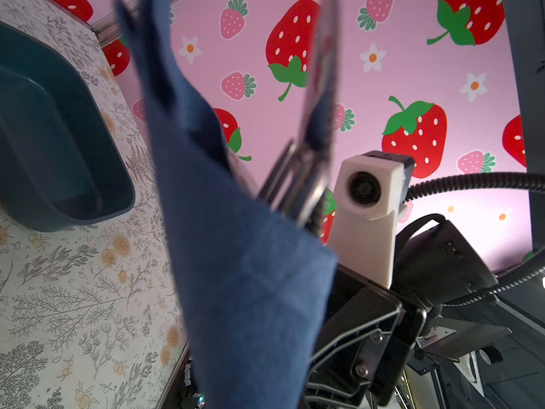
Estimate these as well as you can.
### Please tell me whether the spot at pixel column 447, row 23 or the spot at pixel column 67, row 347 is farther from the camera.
The spot at pixel column 447, row 23.

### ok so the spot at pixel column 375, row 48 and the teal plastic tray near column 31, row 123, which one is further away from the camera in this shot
The spot at pixel column 375, row 48.

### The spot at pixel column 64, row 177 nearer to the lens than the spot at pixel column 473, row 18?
Yes.

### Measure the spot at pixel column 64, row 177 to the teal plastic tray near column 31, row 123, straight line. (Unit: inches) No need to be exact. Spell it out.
Three inches.

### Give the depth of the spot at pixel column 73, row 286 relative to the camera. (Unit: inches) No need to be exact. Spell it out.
Twelve inches.

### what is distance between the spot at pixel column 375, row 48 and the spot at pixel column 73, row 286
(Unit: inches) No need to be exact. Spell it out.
Thirty inches.

